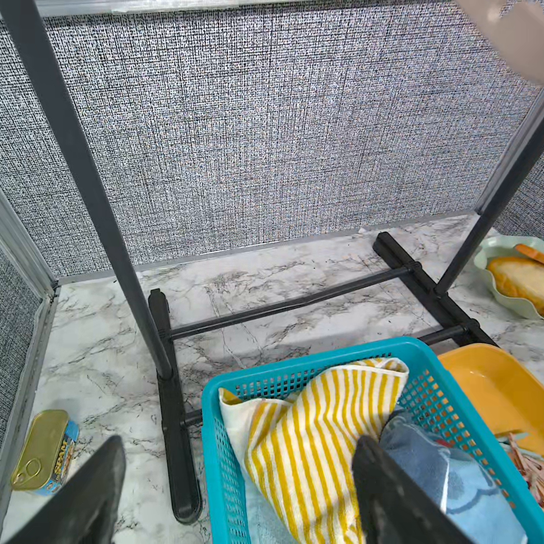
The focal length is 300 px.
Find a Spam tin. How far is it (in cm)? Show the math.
Pixel: (45, 452)
Opposite edges: (24, 445), (70, 462)
Span in the image = √((70 - 24)² + (462 - 445)²) = 49 px
Real span ≈ 6.6 cm
Depth = focal length × real span / span in the image = 300 × 6.6 / 49 = 40.4 cm
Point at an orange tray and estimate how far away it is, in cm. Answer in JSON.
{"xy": [523, 391], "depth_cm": 46.9}
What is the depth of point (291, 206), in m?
0.731
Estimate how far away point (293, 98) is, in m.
0.574
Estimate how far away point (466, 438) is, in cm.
38.8
